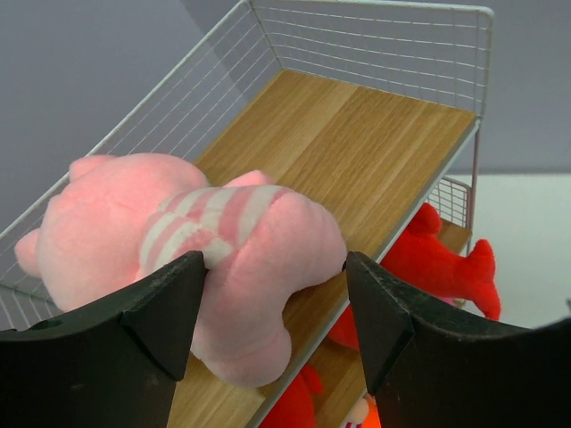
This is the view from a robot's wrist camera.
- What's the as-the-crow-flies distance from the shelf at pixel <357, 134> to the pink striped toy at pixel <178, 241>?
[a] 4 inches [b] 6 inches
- [b] 6 inches
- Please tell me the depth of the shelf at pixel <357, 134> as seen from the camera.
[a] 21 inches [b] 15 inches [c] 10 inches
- [c] 10 inches
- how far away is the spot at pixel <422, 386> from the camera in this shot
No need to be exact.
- 3 inches
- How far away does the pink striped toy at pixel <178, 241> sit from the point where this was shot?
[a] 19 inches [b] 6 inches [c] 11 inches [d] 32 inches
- [b] 6 inches
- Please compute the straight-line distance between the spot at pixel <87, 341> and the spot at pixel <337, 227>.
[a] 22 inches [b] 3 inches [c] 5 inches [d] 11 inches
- [c] 5 inches
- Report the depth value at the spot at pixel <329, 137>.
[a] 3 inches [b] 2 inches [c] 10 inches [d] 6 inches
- [c] 10 inches
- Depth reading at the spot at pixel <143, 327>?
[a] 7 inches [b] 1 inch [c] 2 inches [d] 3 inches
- [d] 3 inches
